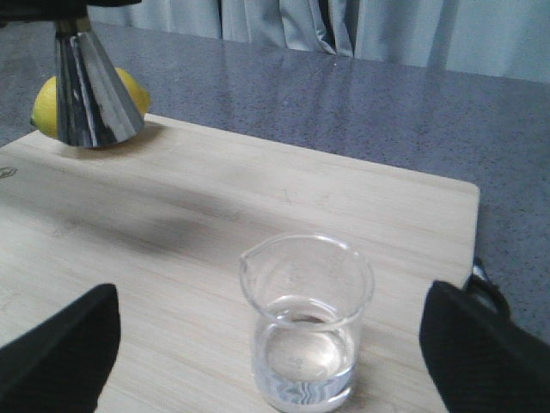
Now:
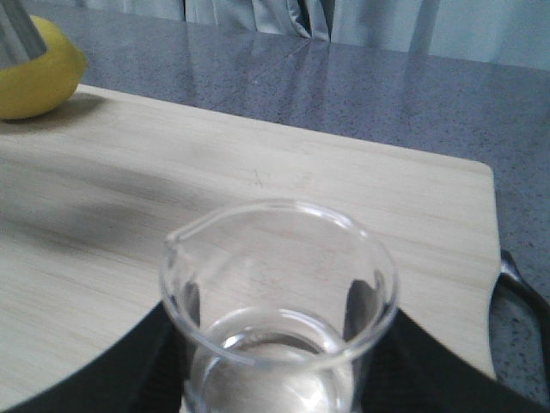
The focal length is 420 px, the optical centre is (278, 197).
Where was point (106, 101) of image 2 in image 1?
[164, 129]
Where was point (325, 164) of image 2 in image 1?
[341, 184]
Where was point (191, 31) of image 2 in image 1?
[228, 50]
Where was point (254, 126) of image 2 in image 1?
[284, 149]
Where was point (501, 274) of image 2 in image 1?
[471, 276]
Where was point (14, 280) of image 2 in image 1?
[119, 274]
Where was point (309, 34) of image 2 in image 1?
[334, 51]
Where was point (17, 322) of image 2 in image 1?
[126, 303]
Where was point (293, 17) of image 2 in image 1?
[319, 36]
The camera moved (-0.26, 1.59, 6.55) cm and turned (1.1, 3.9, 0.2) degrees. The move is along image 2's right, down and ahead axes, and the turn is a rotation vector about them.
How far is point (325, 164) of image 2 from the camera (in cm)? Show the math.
Same point in image 1: (341, 184)
Lens distortion: small
Corrected for the turn = (341, 184) rotated by (-1.1, -3.9, -0.2) degrees = (312, 192)
Parallax in y = 192 - 164 = 28 px
Pixels from centre = 192 - 197 = -5 px
Depth = (focal length × move down - pixels from centre × move ahead) / parallax = (420 × 1.59 - (-5) × 6.55) / 28 = (667.8 - (-32.75)) / 28 = 700.55 / 28 = 25.0 cm
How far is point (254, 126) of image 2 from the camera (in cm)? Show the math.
Same point in image 1: (284, 149)
Lens distortion: small
Corrected for the turn = (284, 149) rotated by (-1.1, -3.9, -0.2) degrees = (255, 157)
Parallax in y = 157 - 126 = 31 px
Pixels from centre = 157 - 197 = -40 px
Depth = (focal length × move down - pixels from centre × move ahead) / parallax = (420 × 1.59 - (-40) × 6.55) / 31 = (667.8 - (-262)) / 31 = 929.8 / 31 = 30.0 cm
